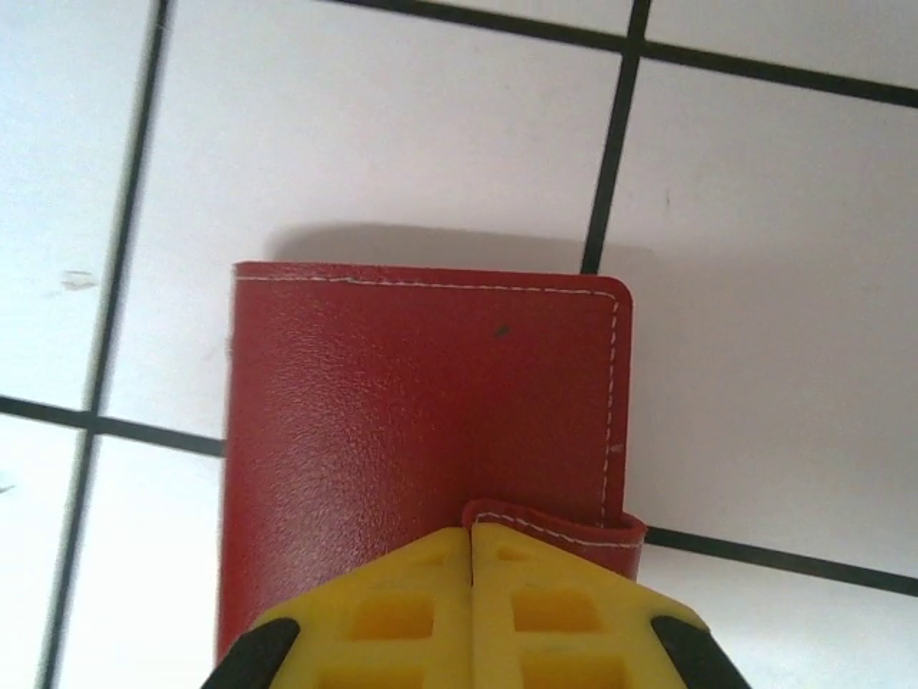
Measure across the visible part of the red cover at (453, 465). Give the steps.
True span ≈ 7.7 cm
Edge pixels: (227, 457), (623, 471)
Span in the image = √((623 − 227)² + (471 − 457)²) = 396 px
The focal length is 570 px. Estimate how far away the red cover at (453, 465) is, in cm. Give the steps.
Depth = focal length × true span ÷ span in the image = 570 × 7.7 ÷ 396 = 11.1 cm
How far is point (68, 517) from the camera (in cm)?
12.5
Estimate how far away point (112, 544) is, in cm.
12.5
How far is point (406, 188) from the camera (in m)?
0.120
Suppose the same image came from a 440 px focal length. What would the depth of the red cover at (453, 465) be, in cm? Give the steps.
Depth = focal length × true span ÷ span in the image = 440 × 7.7 ÷ 396 = 8.6 cm
